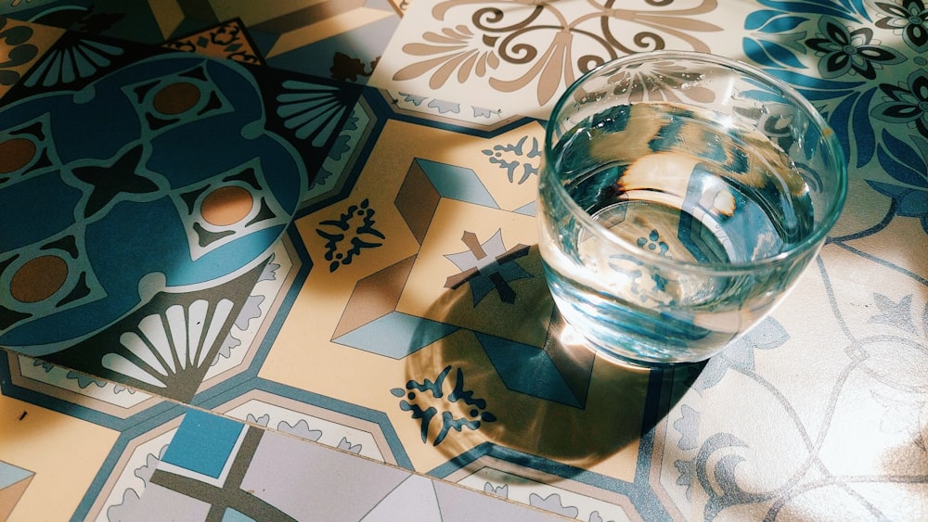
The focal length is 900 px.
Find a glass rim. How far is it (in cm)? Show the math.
Position in the image: (687, 264)
Opposite edges: (545, 133), (845, 192)
Span in pixels = √((845 − 545)² + (192 − 133)²) = 306 px
Physical span ≈ 7.8 cm
Depth = focal length × physical span ÷ span in pixels = 900 × 7.8 ÷ 306 = 22.9 cm
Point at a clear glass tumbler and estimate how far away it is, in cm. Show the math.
Position in the image: (682, 201)
Opposite edges: (582, 332), (774, 79)
Span in pixels = √((774 − 582)² + (332 − 79)²) = 318 px
Physical span ≈ 9.5 cm
Depth = focal length × physical span ÷ span in pixels = 900 × 9.5 ÷ 318 = 26.9 cm
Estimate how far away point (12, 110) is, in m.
0.349
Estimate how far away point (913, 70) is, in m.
0.346
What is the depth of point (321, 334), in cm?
28.5
